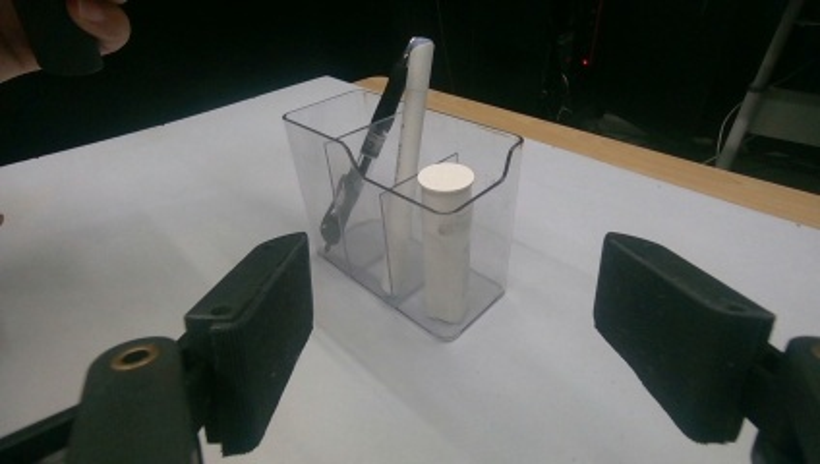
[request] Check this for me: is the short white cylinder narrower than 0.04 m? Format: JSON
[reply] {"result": true}
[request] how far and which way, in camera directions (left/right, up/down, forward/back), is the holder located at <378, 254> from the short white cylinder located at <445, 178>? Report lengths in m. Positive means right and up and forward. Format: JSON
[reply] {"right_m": -0.034, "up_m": -0.037, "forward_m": 0.039}
